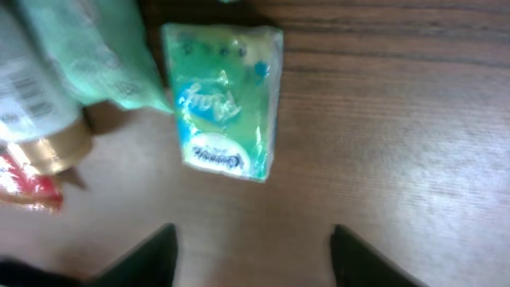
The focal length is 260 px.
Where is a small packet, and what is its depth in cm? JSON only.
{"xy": [29, 190], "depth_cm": 22.1}
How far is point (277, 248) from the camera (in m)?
0.21
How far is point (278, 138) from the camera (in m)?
0.16
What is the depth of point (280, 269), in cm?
22.6
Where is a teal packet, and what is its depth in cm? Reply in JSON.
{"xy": [224, 59], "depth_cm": 11.1}
